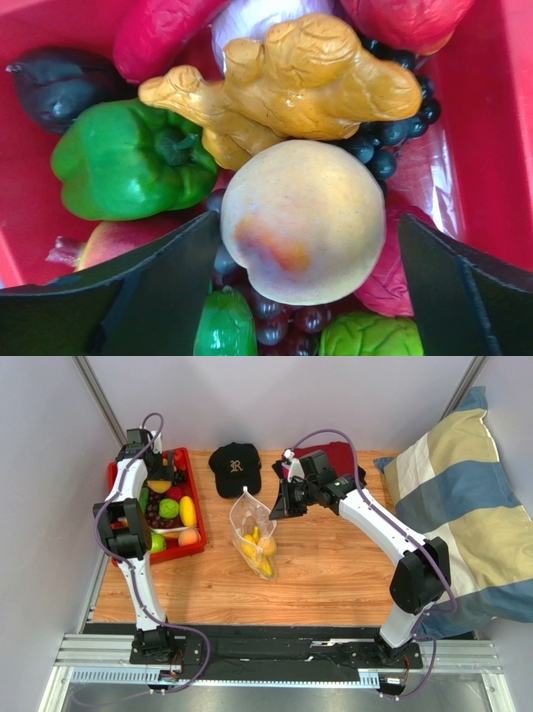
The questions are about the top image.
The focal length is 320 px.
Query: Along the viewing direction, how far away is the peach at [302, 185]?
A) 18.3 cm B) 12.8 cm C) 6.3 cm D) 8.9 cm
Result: B
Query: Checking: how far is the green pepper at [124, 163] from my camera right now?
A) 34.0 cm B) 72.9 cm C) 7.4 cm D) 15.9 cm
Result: D
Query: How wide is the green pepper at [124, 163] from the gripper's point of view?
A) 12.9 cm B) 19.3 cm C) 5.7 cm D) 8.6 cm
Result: D
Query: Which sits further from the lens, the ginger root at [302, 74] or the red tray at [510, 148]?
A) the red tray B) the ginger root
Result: A
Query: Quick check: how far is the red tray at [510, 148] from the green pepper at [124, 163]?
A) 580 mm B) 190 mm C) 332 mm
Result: B
